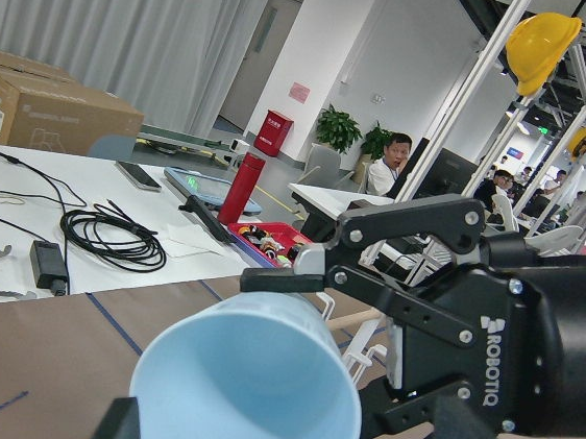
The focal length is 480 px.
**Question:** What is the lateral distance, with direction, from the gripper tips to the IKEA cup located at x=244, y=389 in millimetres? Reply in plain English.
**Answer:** Maybe 19 millimetres left.

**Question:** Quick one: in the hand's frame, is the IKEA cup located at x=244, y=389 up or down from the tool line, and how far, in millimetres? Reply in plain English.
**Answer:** You'd move 36 millimetres down.

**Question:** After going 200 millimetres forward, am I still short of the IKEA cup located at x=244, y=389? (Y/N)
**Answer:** N

